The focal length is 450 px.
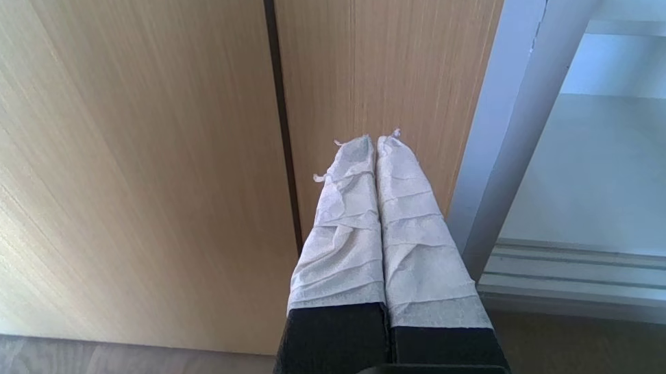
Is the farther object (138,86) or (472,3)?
(138,86)

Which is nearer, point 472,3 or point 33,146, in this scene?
point 472,3

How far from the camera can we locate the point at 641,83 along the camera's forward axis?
1.13 metres

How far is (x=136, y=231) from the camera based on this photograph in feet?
1.69

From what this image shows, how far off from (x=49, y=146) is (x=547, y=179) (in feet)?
2.99

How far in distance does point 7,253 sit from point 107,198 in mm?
237

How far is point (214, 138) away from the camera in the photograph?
39.1 centimetres

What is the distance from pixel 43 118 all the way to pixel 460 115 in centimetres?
36.1

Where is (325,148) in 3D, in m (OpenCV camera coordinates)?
(-0.007, -0.033, 0.390)

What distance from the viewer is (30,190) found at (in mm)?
475

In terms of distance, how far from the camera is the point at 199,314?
663mm

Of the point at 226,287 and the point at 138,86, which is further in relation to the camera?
the point at 226,287

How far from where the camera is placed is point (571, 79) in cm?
113.4

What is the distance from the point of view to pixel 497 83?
445 millimetres

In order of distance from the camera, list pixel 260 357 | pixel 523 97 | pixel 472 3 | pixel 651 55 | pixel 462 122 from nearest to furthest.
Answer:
pixel 472 3 → pixel 462 122 → pixel 523 97 → pixel 260 357 → pixel 651 55

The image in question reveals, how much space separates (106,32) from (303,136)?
16.8cm

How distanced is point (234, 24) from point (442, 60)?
148 mm

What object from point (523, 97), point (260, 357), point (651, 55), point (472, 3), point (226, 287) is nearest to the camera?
point (472, 3)

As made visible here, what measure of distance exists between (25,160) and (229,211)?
208 millimetres

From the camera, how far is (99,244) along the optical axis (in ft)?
1.79

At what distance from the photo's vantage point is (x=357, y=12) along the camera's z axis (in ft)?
0.96

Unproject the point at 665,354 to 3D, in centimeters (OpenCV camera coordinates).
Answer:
(57.5, 29.0, 78.2)

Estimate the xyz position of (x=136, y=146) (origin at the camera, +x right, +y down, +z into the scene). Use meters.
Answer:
(-0.182, -0.037, 0.408)
